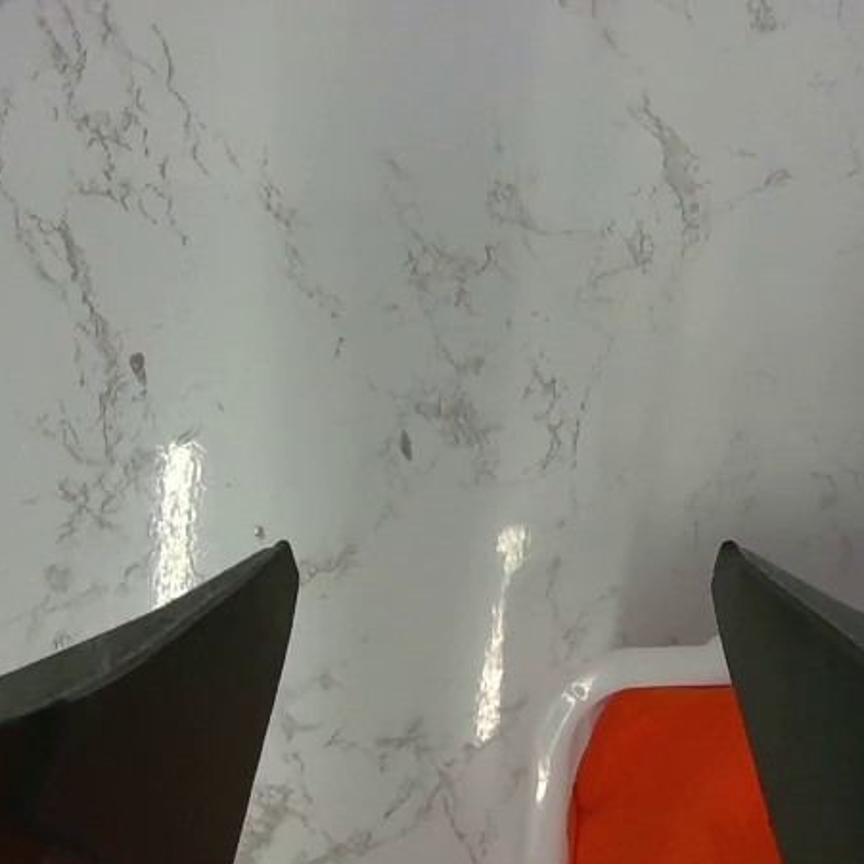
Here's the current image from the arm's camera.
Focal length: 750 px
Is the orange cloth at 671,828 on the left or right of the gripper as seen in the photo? right
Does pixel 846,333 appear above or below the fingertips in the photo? above
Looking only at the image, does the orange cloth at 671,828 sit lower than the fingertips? yes
